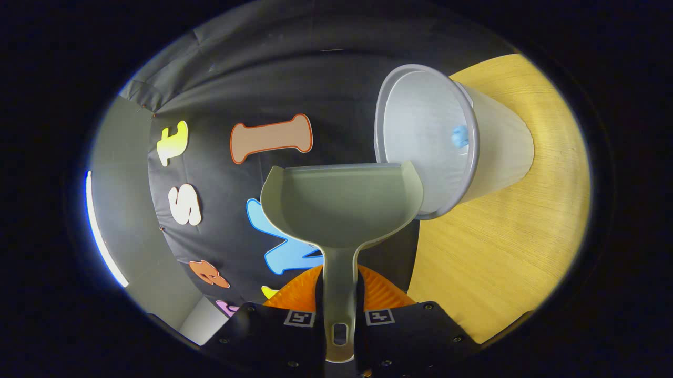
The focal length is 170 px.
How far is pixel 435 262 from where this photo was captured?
1.540ft

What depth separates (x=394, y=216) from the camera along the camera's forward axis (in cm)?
16.0

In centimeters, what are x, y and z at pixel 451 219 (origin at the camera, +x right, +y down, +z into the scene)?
(32.6, 8.5, 39.8)

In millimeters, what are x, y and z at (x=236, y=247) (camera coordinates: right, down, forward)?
(-407, 250, 559)

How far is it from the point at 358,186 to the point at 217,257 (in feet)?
2.427

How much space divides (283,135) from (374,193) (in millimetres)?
515

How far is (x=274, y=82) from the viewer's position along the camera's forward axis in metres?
0.511

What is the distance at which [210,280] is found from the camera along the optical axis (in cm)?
55.2

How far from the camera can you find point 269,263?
584mm

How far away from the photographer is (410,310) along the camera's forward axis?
0.061 m

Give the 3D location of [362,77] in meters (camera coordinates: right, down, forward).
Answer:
(0.107, -0.575, 0.564)

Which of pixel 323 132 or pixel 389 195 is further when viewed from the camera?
pixel 323 132

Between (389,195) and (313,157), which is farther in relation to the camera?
(313,157)

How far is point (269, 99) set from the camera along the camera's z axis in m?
0.525

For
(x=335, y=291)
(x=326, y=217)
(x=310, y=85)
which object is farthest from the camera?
(x=310, y=85)

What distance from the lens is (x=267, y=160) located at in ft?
1.826

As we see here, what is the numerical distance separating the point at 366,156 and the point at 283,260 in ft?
1.841

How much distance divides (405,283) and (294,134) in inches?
34.21

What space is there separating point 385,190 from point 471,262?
1.278 feet

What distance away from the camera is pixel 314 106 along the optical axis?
1.849ft

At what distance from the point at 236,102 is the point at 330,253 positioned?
2.354 ft

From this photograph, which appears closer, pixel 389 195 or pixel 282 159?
pixel 389 195

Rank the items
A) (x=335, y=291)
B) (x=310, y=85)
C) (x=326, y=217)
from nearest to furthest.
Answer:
(x=335, y=291)
(x=326, y=217)
(x=310, y=85)
